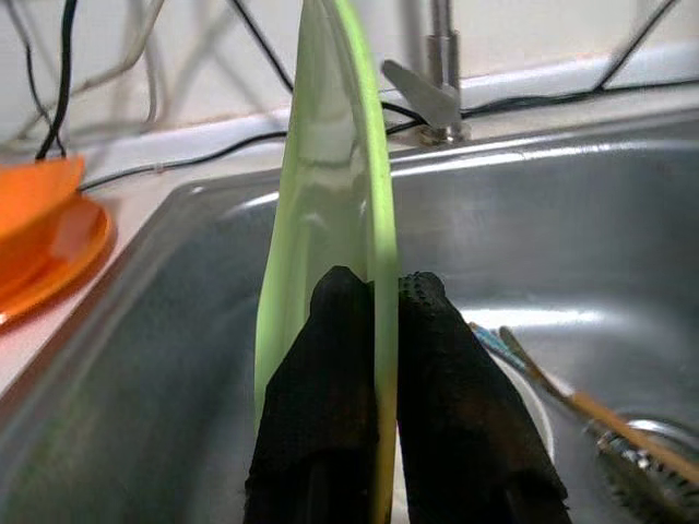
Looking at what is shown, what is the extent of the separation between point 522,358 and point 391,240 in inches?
15.29

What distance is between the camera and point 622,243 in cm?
38.4

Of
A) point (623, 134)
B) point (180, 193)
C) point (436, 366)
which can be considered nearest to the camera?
point (436, 366)

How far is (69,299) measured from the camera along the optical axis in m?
0.30

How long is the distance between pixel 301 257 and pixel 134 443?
174 mm

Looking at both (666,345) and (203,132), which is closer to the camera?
(666,345)

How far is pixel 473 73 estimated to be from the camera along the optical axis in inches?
16.92

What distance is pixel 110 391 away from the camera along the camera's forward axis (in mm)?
258

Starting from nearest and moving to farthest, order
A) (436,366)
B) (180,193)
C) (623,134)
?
1. (436,366)
2. (623,134)
3. (180,193)

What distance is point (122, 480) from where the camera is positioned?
0.25 metres

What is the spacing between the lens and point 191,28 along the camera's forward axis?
418 millimetres

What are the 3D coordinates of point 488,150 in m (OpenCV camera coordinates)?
(0.120, -0.090, 0.374)

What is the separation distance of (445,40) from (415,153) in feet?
0.30

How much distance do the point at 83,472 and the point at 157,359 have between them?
8.7 cm

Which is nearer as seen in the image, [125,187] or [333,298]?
[333,298]

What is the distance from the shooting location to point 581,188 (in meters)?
0.37

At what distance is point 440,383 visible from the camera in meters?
0.06

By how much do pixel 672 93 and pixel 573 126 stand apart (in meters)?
0.11

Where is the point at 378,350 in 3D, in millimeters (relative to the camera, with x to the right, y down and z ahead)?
(5, 15, 68)

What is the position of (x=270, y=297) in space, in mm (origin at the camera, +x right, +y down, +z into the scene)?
(-39, 21, 219)

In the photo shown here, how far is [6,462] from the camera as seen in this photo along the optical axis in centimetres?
19.6

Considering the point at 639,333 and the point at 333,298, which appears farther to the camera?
the point at 639,333

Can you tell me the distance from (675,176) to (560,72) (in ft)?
0.48
